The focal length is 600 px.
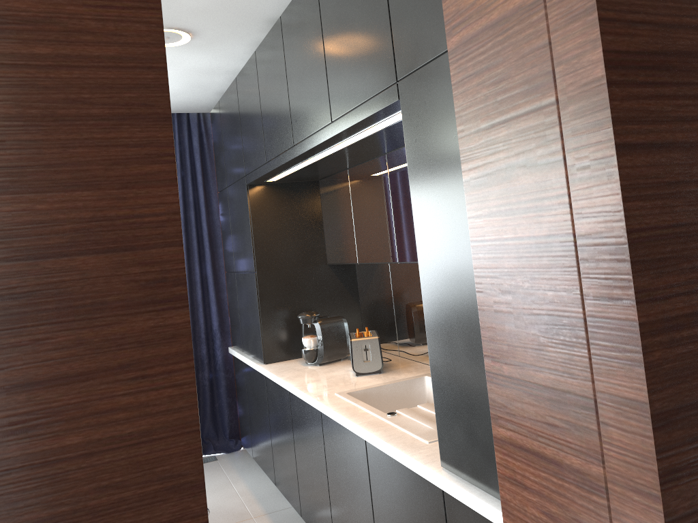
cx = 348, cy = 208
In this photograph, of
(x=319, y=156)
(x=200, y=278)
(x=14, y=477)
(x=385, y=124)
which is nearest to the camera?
(x=14, y=477)

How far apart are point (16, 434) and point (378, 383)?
2424 millimetres

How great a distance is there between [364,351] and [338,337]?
0.43m

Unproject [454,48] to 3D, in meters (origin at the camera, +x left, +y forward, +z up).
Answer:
(-0.23, 1.30, 0.35)

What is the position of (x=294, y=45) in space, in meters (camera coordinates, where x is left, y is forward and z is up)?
(0.25, 2.70, 0.73)

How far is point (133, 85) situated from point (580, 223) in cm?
73

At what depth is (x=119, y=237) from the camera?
0.64 meters

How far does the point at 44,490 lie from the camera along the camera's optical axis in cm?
59

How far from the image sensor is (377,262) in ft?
10.5

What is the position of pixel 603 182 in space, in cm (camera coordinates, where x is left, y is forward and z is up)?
(-40, 95, 4)

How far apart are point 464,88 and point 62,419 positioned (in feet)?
3.21

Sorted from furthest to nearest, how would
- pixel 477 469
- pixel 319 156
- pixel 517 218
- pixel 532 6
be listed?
pixel 319 156 → pixel 477 469 → pixel 517 218 → pixel 532 6

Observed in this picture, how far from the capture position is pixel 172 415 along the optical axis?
2.12 feet

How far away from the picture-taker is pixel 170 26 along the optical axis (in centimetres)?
285

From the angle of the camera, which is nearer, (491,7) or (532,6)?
(532,6)

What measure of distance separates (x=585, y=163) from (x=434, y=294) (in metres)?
0.83

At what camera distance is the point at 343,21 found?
7.14ft

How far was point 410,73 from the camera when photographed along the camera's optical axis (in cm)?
178

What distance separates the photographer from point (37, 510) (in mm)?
589

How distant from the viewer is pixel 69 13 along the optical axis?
2.10 ft

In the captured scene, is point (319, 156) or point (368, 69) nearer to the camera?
point (368, 69)

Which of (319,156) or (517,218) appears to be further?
(319,156)

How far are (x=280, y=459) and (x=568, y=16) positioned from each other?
3136mm
